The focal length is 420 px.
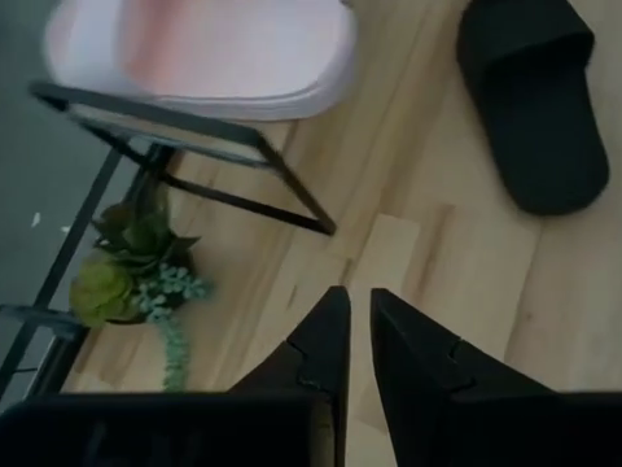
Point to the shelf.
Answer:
(355, 339)

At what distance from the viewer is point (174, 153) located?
49.1 centimetres

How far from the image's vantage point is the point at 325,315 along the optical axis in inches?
3.35

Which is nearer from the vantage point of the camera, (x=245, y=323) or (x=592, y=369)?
(x=592, y=369)

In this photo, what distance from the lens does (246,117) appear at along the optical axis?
0.859 feet

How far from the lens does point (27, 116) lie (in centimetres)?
180.8

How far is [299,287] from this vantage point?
0.40 metres

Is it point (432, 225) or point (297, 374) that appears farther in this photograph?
point (432, 225)

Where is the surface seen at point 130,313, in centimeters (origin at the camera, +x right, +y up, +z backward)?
(-15.9, -7.0, -37.0)

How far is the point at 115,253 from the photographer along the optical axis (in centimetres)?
34.8

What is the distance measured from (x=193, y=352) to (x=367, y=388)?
172 millimetres

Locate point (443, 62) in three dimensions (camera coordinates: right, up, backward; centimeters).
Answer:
(13.4, 17.2, -42.1)

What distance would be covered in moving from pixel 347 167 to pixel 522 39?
0.18 meters

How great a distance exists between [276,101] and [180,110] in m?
0.06

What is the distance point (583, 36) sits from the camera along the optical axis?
12.84 inches

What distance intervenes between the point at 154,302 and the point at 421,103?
1.033 feet

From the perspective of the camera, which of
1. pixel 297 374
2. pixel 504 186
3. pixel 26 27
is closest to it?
pixel 297 374

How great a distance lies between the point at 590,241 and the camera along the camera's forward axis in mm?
334
